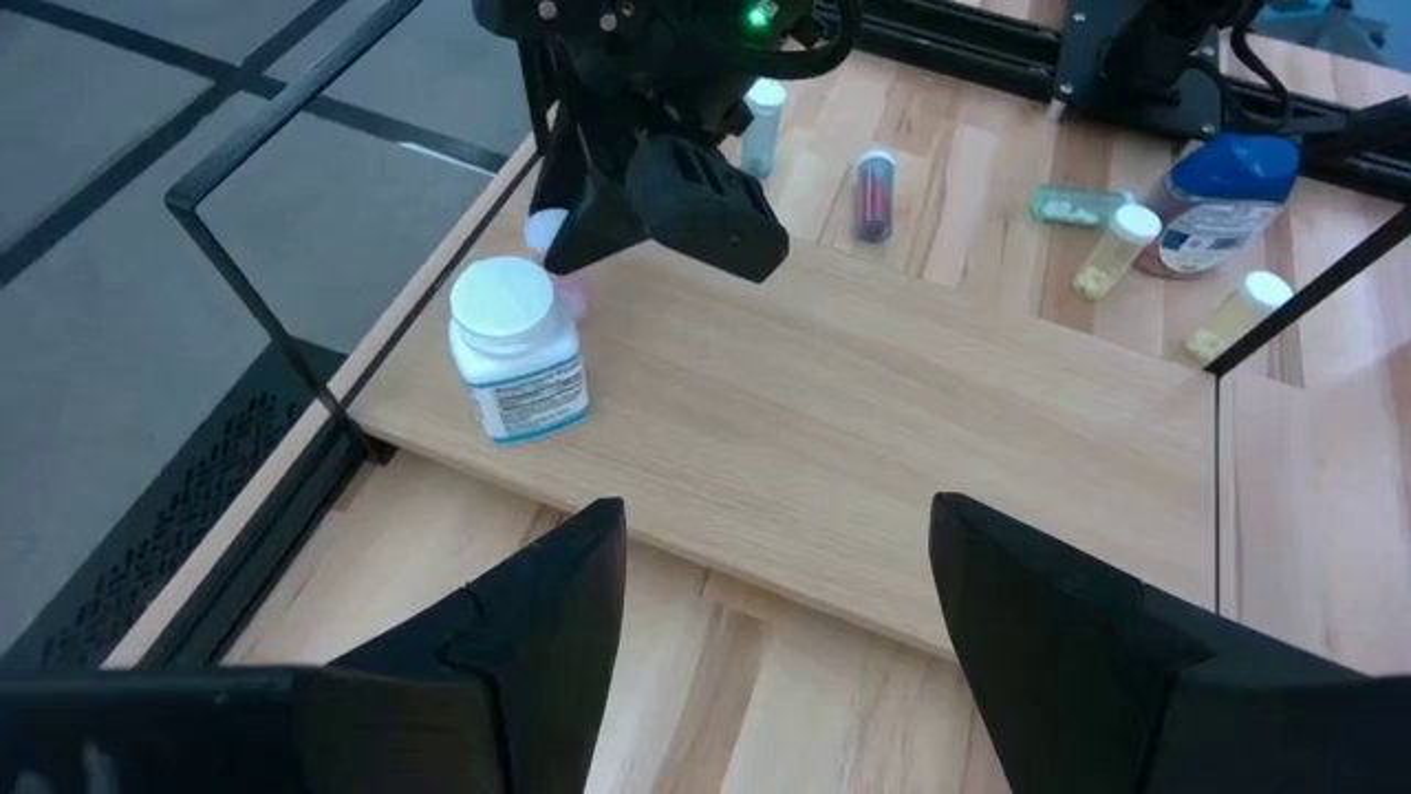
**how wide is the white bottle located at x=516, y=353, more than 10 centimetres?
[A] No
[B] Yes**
A

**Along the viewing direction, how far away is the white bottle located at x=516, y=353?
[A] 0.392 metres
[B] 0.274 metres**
B

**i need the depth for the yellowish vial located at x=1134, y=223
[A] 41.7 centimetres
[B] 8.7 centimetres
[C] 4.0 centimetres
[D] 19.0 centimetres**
A

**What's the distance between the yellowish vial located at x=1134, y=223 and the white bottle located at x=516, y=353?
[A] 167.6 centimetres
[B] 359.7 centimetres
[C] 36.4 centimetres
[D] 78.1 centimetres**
C

